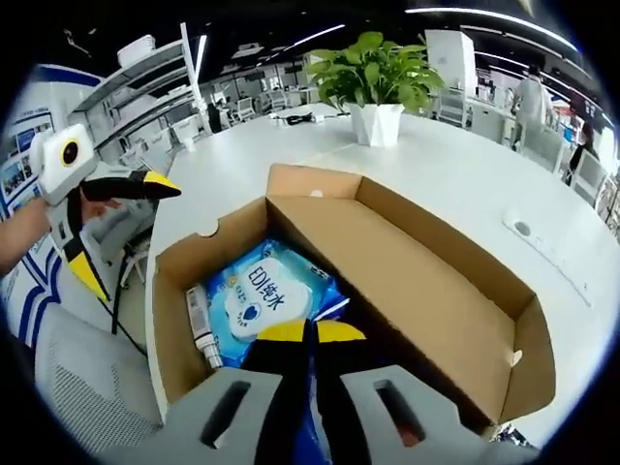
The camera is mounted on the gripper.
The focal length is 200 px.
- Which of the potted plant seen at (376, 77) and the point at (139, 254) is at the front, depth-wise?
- I'd say the potted plant seen at (376, 77).
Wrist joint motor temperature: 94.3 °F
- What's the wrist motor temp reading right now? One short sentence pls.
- The wrist joint motor temperature reads 94.3 °F.
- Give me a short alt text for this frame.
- Gripper over open cardboard box in office
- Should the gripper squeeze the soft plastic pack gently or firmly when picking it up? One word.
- Gently
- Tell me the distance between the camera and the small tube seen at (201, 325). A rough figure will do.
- 18cm from the camera.
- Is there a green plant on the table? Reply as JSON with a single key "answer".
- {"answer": "yes"}
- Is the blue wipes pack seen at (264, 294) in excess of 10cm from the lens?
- Yes.
